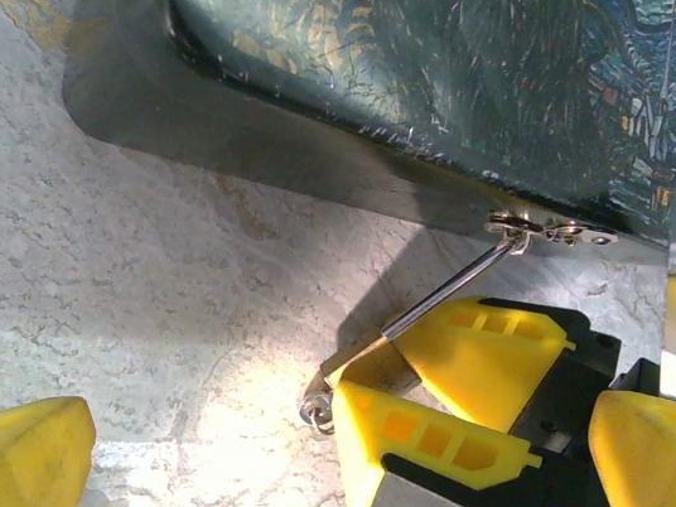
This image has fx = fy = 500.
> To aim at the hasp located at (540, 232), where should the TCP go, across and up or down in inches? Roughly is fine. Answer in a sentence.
To aim the arm at the hasp located at (540, 232), jog it 2 inches to the right and 1 inch up.
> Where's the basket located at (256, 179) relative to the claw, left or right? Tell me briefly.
No basket in view, so I can't say.
